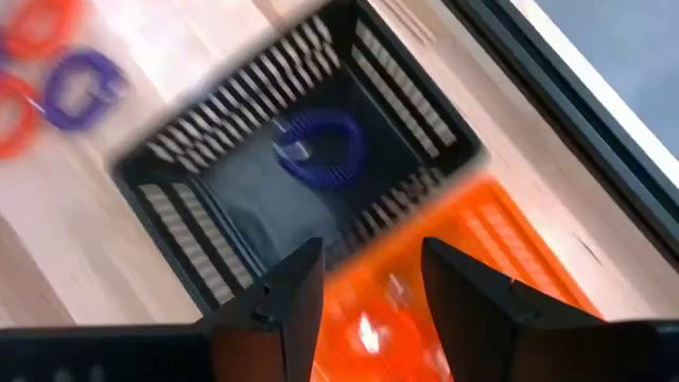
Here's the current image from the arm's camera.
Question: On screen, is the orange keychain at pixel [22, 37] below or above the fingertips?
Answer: above

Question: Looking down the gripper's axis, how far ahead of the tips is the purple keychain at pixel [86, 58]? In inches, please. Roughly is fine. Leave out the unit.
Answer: 6

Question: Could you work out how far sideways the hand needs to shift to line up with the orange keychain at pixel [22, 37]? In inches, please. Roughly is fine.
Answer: 9 left

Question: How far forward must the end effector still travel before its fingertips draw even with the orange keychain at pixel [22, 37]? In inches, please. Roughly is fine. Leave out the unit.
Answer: 6

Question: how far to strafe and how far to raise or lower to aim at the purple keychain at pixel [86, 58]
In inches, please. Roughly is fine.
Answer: 7 left / 2 up

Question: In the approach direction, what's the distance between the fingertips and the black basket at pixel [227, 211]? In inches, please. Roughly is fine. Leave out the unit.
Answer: 4

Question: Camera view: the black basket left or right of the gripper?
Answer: left

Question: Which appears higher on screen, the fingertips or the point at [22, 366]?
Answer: the fingertips

